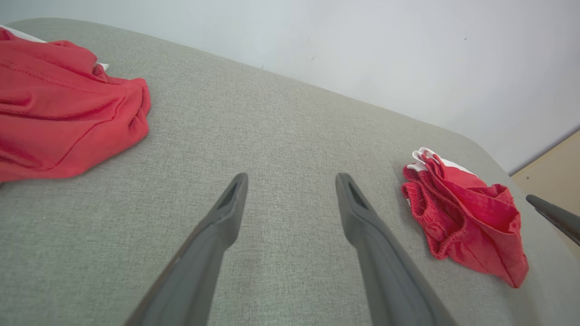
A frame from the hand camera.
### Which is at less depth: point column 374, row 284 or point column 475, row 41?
Point column 374, row 284.

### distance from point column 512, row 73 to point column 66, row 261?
Approximately 103.7 centimetres.

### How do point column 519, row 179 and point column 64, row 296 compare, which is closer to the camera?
Point column 64, row 296.

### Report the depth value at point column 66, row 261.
Approximately 13.2 centimetres.

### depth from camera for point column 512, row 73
Approximately 64.8 centimetres.

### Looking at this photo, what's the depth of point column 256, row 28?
Approximately 50.4 centimetres.

